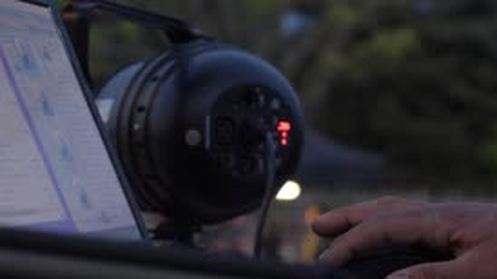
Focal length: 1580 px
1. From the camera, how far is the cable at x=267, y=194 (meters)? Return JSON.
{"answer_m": 1.45}
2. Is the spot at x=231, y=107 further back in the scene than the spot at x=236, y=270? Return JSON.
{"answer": true}
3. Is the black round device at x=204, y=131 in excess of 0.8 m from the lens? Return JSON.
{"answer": true}
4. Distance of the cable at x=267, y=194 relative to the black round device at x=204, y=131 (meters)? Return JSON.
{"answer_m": 0.08}
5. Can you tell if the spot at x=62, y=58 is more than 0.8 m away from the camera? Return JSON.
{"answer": true}
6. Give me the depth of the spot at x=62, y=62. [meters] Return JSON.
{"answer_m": 1.32}
